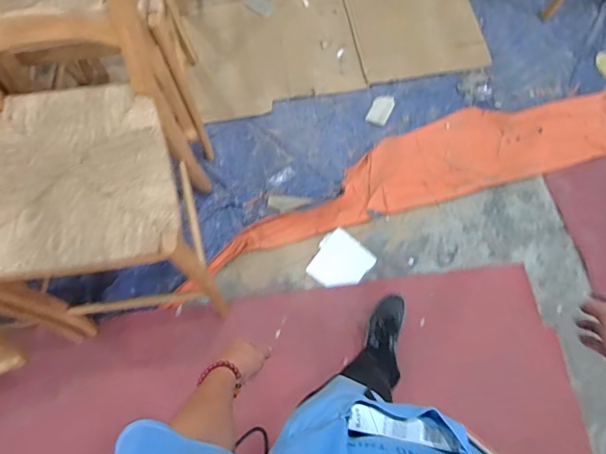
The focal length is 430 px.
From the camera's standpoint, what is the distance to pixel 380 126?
1596mm

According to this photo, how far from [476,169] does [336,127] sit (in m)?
0.53

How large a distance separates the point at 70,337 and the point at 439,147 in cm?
138.9

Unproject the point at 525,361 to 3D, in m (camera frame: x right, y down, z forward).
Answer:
(0.671, 0.407, 1.289)

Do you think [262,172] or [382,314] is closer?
[382,314]

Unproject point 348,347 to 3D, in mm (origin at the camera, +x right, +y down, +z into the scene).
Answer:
(142, 380, 1342)

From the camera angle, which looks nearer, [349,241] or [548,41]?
[349,241]

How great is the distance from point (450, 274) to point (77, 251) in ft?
3.42

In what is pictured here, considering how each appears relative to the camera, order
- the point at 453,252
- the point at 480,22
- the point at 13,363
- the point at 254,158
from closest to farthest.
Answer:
the point at 13,363
the point at 453,252
the point at 254,158
the point at 480,22

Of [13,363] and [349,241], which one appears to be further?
[349,241]

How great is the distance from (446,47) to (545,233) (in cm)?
83.1

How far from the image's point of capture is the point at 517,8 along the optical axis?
1786mm

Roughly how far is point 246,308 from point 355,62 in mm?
1045

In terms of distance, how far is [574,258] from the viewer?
140.6cm

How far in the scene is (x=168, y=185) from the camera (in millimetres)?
889

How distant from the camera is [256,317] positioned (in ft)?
4.51

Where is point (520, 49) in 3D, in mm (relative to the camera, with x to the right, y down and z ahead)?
(871, -712, 1709)

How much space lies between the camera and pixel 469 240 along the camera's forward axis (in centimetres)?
145.2

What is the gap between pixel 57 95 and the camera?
3.122ft

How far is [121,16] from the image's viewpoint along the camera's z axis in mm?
851

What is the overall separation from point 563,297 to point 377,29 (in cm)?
121.1

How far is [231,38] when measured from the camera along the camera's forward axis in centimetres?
181.9

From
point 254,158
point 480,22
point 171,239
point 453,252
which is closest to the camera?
point 171,239
